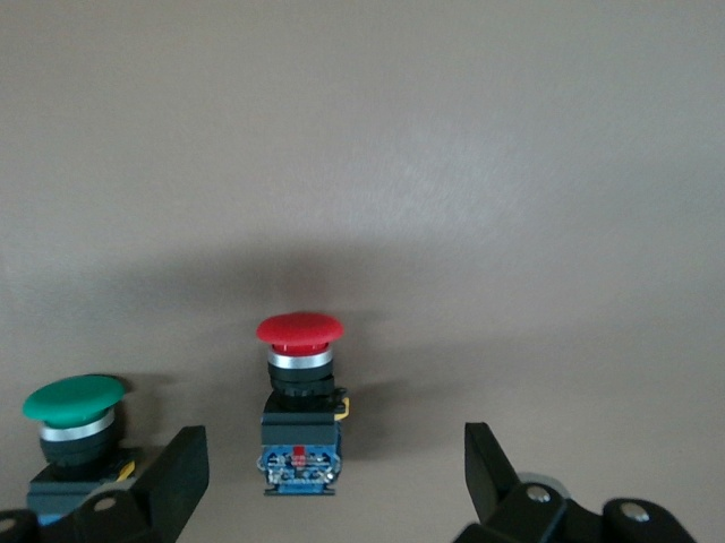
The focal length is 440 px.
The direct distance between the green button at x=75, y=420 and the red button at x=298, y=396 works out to 10 centimetres.
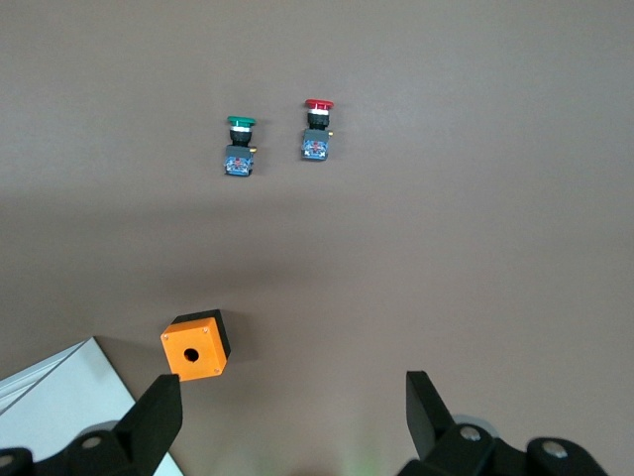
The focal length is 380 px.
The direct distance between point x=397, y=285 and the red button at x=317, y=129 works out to 26 centimetres.
